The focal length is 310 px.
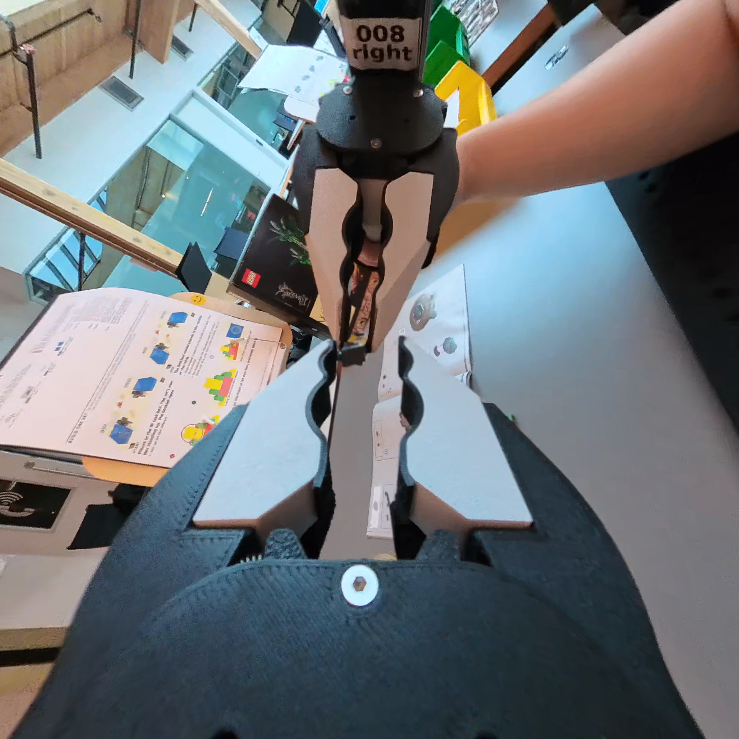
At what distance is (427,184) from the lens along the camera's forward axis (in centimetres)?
16.7

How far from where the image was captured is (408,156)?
0.170 meters

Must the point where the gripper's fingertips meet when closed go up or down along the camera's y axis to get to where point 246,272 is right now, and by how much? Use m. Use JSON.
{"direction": "up", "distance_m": 0.151}

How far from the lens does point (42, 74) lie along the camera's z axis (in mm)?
3783

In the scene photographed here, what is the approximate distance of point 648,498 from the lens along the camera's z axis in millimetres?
225

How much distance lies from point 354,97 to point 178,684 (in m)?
0.241

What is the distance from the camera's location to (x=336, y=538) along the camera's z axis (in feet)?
1.529

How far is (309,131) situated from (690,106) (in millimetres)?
276

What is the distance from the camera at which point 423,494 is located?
0.069 metres

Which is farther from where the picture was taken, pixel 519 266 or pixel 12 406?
pixel 12 406

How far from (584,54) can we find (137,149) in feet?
19.865

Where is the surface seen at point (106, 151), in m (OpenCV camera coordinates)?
(-3.545, -2.939, 4.172)

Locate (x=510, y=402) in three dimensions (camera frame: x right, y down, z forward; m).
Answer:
(0.153, 0.036, 0.335)

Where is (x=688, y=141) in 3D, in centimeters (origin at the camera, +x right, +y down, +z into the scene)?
(24.8, -17.7, 24.1)

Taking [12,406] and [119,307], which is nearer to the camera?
[12,406]

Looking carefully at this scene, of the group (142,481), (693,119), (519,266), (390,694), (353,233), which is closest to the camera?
(390,694)

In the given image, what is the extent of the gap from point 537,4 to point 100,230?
131.24 inches

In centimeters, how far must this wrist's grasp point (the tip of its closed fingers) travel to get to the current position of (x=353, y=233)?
7.1

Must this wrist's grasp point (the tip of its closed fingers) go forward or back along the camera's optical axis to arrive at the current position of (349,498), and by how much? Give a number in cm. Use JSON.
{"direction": "forward", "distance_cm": 32.9}

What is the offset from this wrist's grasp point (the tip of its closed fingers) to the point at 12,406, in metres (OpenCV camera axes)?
(-0.513, 0.068, 0.293)

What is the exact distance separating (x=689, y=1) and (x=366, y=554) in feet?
1.909

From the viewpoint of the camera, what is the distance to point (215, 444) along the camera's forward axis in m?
0.081

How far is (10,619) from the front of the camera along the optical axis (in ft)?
9.209

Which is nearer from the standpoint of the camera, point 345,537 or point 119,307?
point 345,537

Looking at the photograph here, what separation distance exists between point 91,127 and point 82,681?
21.018 ft

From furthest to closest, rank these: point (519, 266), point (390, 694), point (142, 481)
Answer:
point (142, 481)
point (519, 266)
point (390, 694)

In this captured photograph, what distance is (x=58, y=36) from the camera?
146.00 inches
